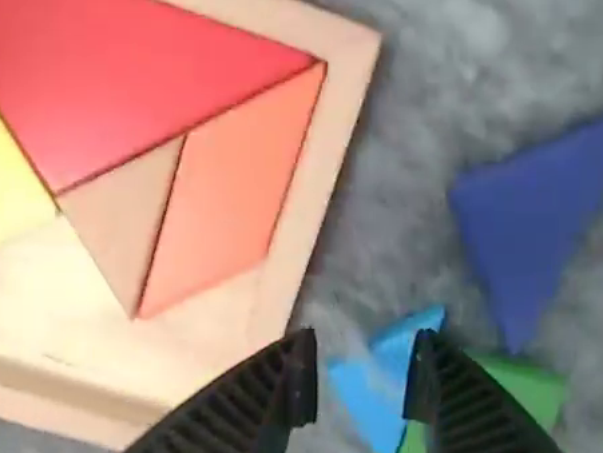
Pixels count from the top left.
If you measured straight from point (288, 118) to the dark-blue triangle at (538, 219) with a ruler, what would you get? ~0.063 m
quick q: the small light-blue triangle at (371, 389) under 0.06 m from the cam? no
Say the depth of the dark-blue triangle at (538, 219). ~0.141 m
